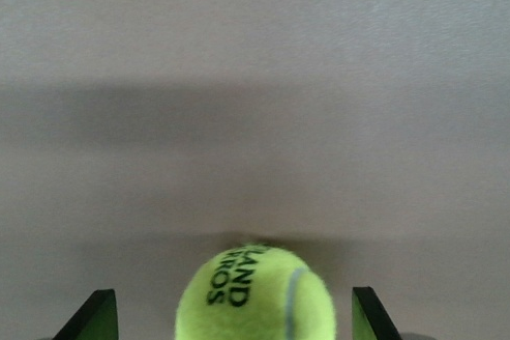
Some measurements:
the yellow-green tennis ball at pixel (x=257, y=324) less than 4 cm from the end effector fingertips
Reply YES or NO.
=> YES
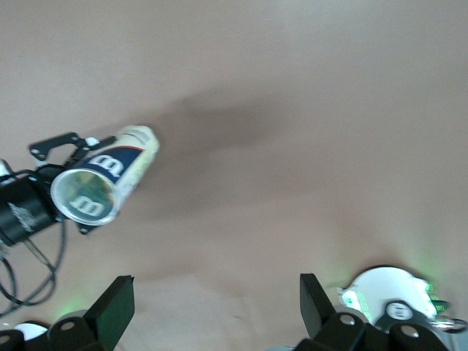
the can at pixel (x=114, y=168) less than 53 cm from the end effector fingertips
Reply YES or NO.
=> YES
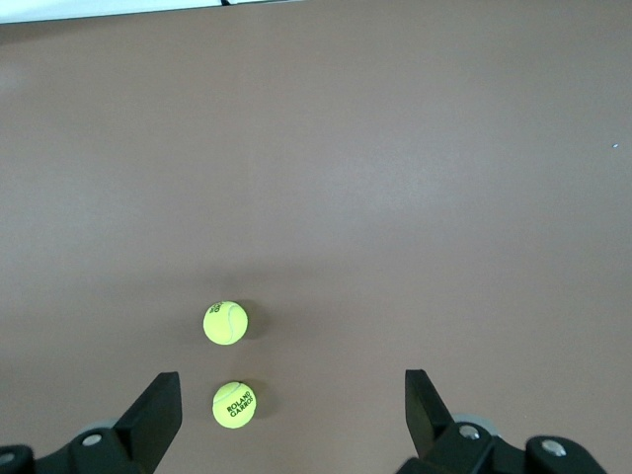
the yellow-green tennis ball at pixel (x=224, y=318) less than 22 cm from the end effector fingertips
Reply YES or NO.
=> NO
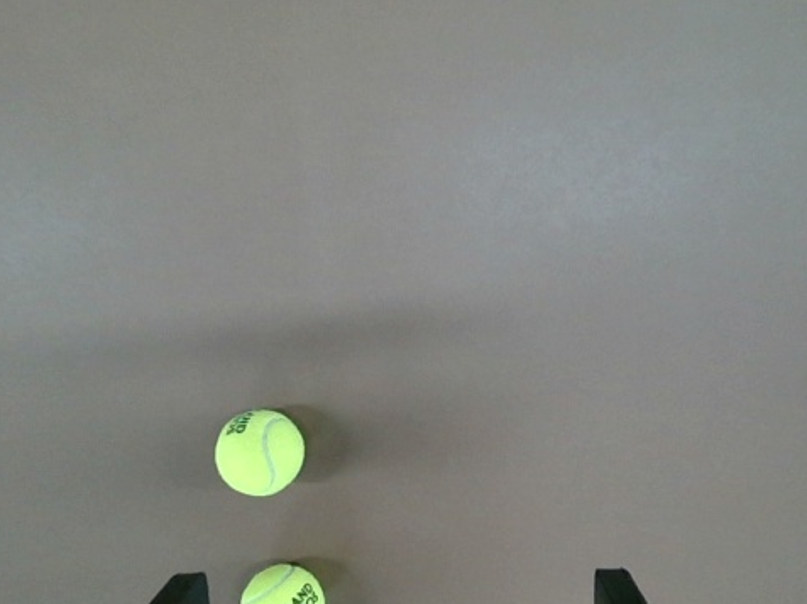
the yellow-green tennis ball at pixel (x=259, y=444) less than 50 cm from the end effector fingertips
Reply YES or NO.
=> YES
